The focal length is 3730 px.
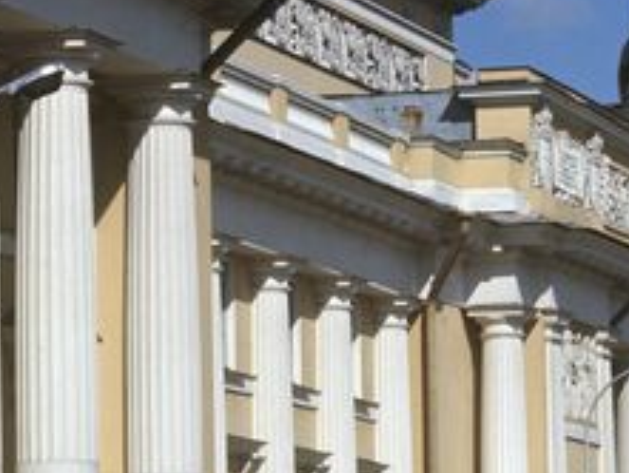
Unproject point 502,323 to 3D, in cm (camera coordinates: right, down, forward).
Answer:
(314, 145, 6230)

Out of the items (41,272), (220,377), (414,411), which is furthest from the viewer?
(414,411)

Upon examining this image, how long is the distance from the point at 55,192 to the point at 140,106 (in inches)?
112

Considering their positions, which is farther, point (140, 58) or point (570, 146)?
point (570, 146)

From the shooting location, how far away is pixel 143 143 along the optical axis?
132 ft

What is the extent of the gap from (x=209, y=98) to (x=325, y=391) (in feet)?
53.3

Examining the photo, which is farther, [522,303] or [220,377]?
[522,303]

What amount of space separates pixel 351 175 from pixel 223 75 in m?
4.88

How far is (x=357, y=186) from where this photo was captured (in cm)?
5692

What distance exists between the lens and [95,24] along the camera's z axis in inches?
1511

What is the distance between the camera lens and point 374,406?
5937 centimetres

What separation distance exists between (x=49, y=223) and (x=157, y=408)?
9.49 ft

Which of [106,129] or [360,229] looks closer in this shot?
[106,129]

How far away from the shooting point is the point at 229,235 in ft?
172

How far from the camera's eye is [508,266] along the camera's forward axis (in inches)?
2462

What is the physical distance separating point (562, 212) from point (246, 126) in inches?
492

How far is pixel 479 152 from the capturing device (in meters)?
62.6

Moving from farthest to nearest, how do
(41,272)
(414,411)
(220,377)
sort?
(414,411)
(220,377)
(41,272)

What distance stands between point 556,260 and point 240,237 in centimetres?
1183

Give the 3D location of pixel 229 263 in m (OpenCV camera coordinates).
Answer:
(-1.22, 0.39, 53.40)

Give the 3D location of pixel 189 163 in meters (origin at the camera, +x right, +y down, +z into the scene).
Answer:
(-1.36, -0.79, 40.40)

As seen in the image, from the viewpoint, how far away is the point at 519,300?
62.3 metres

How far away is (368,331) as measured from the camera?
60.0 meters
